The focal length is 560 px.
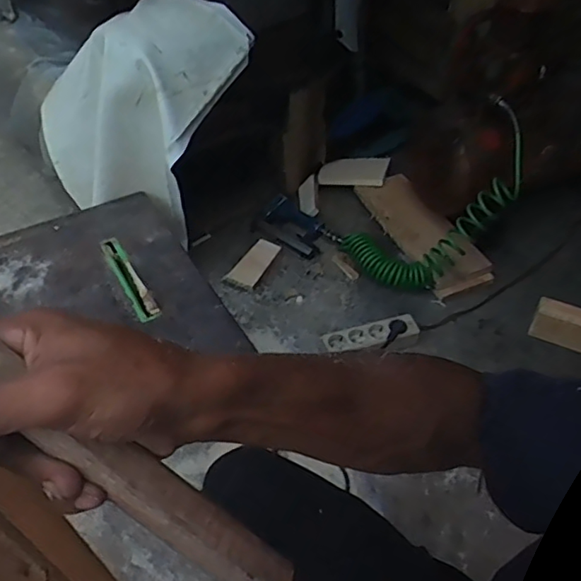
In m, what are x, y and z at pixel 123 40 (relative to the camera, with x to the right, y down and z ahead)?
(-0.279, -0.418, 0.932)

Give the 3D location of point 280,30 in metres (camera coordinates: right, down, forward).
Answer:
(-0.018, -0.491, 1.054)

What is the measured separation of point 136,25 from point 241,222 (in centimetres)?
50.5

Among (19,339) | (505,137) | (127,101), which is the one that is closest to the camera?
(19,339)

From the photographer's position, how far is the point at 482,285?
1.188 m

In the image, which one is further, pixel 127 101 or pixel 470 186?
pixel 470 186

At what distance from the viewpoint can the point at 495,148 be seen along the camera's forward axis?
3.591 feet

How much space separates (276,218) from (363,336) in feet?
1.308

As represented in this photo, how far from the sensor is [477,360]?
3.569ft

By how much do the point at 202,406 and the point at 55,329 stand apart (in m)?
0.079

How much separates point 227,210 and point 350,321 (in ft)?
1.336

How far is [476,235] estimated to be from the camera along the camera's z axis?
3.739ft

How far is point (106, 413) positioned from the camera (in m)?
0.245

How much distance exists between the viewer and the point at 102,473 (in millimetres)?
267

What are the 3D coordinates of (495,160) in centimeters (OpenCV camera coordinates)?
(40.9, -25.8, 111.0)

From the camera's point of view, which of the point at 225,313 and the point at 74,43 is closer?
the point at 225,313

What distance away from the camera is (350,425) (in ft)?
1.114

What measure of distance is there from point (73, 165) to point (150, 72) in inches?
12.82

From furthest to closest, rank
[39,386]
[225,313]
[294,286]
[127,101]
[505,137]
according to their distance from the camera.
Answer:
[294,286], [505,137], [127,101], [225,313], [39,386]

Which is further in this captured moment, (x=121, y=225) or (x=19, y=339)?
(x=121, y=225)

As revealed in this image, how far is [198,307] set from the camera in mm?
896

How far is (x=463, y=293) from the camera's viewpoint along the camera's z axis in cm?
117.7

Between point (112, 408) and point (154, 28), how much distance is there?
2.788ft
